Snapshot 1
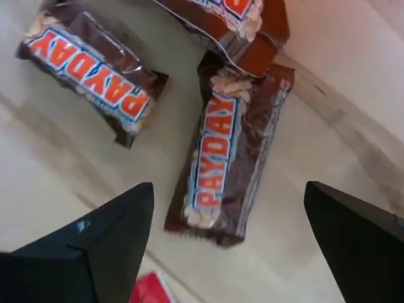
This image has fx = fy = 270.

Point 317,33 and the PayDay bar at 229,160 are 7.8 centimetres apart.
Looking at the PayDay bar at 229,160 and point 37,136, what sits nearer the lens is the PayDay bar at 229,160.
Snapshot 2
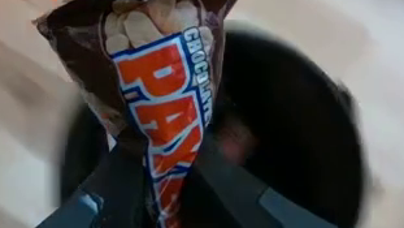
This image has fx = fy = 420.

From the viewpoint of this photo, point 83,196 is 7.1 centimetres away.
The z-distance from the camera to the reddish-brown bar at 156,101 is 8.5 centimetres.
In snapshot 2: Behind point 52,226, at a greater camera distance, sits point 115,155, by 2.9 centimetres.
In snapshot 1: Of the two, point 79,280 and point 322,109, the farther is point 322,109.
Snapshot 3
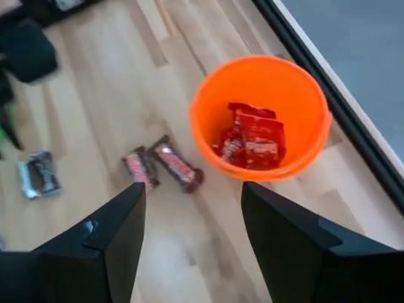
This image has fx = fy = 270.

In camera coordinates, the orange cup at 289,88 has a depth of 34.9 centimetres.
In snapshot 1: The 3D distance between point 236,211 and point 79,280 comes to 8.9 centimetres.
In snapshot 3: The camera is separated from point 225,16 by 49.5 centimetres.
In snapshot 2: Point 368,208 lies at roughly 33.9 centimetres from the camera.
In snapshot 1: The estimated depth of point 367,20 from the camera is 13.1 centimetres.
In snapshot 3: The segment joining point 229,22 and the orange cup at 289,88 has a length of 21.6 centimetres.
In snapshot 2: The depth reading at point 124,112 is 8.6 centimetres.
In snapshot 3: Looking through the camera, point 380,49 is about 139.6 centimetres away.
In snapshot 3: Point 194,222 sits 39.7 centimetres from the camera.
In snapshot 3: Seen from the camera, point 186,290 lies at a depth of 37.2 centimetres.
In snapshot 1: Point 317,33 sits 13.4 centimetres from the camera.
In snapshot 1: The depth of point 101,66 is 12.2 centimetres.
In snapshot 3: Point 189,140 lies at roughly 43.3 centimetres from the camera.
